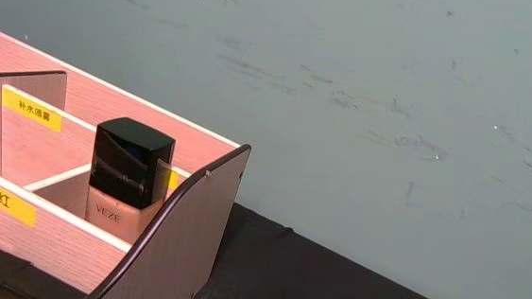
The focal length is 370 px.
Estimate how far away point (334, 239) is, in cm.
46.8
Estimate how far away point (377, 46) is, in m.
0.381
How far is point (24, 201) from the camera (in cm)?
19.7
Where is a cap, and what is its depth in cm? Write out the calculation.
Pixel: (133, 152)
Opposite edges: (124, 203), (138, 122)
Size in pixels = √((138 - 124)² + (203 - 122)²) = 82 px
Real size ≈ 4.9 cm
Depth = focal length · real size / size in pixels = 370 · 4.9 / 82 = 22.1 cm
